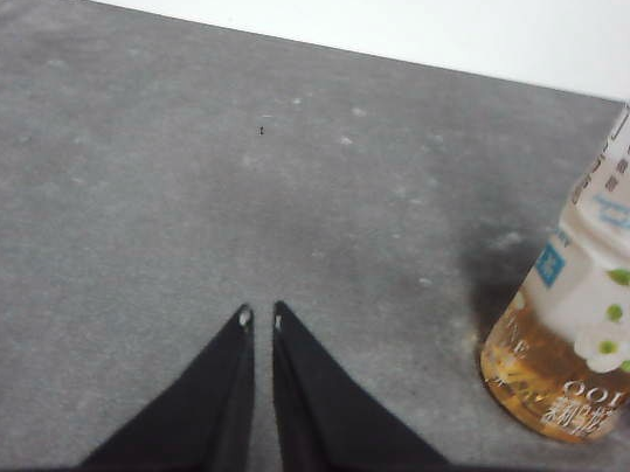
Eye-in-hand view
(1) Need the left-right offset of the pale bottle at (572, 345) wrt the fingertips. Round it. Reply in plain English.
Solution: Centering the tool tip on the pale bottle at (572, 345) calls for a sideways translation of 12cm right.
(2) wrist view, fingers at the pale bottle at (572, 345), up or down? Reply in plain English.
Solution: Pointing the TCP at the pale bottle at (572, 345) means moving it in the image down.
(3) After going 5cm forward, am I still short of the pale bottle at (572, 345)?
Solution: Yes.
